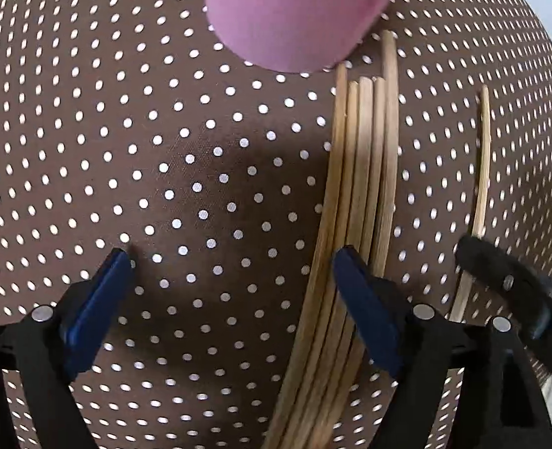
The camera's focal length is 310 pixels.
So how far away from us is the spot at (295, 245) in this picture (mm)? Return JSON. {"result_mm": 114}
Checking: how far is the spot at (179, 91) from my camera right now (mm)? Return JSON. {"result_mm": 103}
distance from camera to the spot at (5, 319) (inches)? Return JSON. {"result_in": 3.7}
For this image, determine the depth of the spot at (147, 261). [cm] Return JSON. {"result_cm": 10.5}
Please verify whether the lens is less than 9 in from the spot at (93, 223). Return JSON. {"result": true}
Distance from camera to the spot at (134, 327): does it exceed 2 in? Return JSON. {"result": true}
